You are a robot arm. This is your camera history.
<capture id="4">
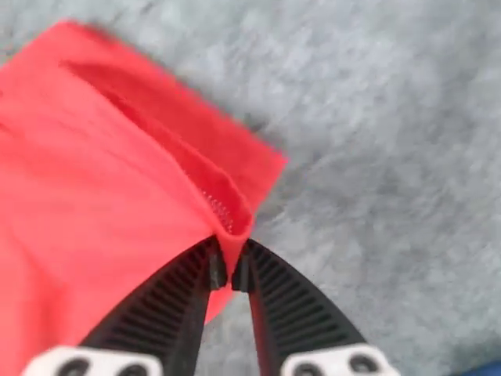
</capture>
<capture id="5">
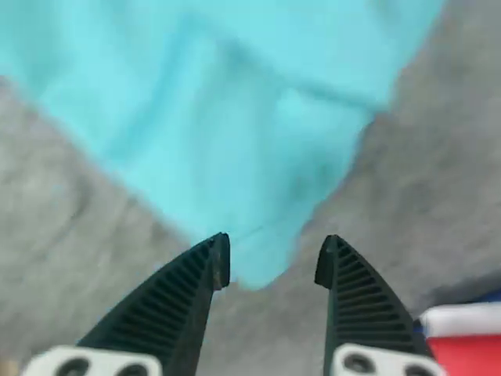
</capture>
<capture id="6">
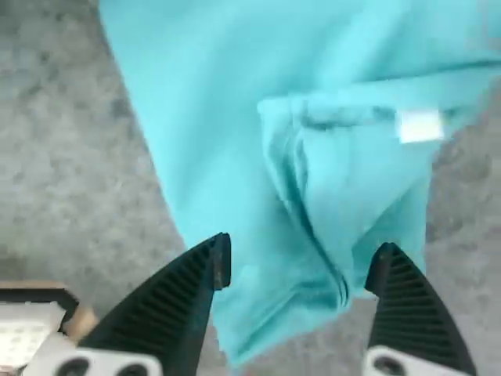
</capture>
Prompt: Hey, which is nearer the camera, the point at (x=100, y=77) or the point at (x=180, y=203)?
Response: The point at (x=100, y=77)

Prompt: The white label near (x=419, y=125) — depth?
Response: 15.2 centimeters

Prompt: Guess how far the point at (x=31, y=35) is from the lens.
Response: 15.0 centimeters

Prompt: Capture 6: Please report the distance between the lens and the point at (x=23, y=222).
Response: 19.1 centimeters

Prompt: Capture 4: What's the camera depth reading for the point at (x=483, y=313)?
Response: 21.1 centimeters

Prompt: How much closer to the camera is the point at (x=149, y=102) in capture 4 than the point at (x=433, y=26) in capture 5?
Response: 3.0 centimeters

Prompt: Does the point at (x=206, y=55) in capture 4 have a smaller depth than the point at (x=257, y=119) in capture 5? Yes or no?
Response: Yes

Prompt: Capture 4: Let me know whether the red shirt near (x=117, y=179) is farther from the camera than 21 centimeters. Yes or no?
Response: No

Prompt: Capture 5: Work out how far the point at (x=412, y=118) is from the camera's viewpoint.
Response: 19.1 centimeters

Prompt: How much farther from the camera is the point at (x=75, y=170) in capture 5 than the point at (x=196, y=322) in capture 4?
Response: 8.4 centimeters

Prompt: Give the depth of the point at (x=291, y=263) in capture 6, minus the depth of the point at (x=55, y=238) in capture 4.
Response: 2.6 centimeters

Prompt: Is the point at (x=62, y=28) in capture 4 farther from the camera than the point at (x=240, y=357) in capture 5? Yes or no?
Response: No

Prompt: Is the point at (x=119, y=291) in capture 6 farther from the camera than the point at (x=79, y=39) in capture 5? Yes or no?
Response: Yes

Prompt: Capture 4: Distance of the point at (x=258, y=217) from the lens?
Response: 17.5 centimeters

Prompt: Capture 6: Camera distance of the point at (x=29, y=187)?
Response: 18.2 centimeters

